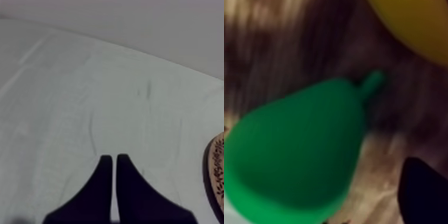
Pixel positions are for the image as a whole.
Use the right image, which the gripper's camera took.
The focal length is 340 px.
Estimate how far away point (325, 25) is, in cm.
16.4
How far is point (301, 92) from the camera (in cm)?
15.6
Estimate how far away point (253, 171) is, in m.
0.139
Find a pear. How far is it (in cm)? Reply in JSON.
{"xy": [298, 153], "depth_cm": 13.9}
